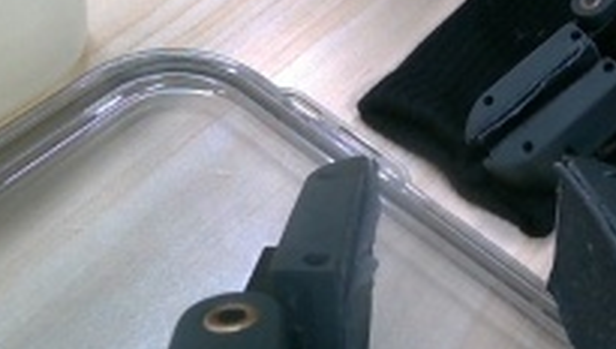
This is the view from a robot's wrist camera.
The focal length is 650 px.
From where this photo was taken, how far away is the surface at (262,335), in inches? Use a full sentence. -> The camera's distance to the surface at (262,335) comes out to 2.7 in.
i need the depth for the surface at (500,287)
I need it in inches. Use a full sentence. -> In camera coordinates, the surface at (500,287) has a depth of 6.2 in.
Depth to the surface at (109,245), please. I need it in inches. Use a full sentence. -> The camera depth at the surface at (109,245) is 6.0 in.
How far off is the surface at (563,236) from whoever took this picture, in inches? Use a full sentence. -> The camera is separated from the surface at (563,236) by 3.8 in.
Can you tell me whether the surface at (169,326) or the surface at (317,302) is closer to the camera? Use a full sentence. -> Of the surface at (317,302) and the surface at (169,326), the one nearer the lens is the surface at (317,302).
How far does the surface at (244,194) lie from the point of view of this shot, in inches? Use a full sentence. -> The surface at (244,194) lies at roughly 6.4 in from the camera.
